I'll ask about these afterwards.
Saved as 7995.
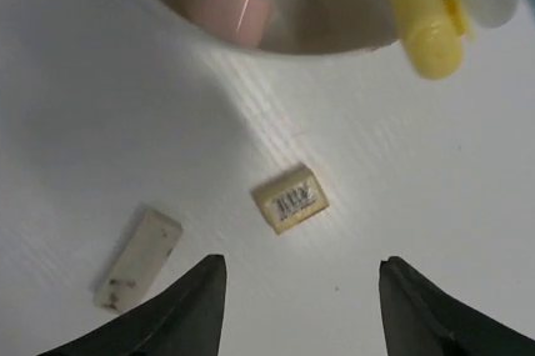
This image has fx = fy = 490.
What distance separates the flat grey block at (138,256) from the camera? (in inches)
Around 9.5 inches.
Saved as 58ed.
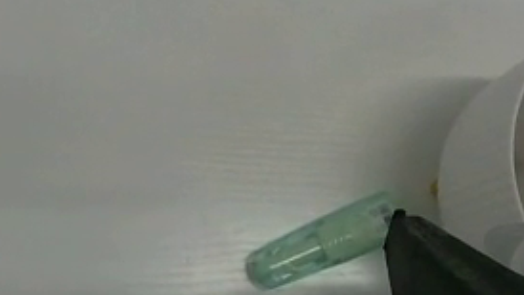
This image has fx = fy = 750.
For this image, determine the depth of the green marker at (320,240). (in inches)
Around 15.0 inches.
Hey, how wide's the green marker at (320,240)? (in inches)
Around 1.0 inches.
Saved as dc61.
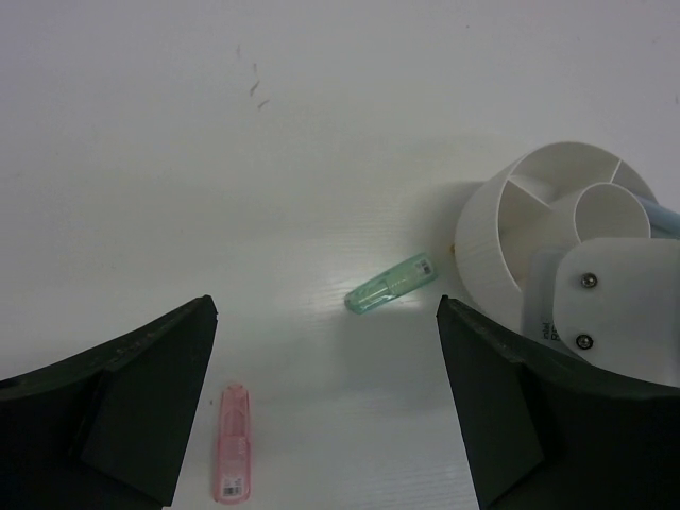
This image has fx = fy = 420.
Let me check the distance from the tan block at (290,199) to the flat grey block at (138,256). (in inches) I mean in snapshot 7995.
Around 3.2 inches.
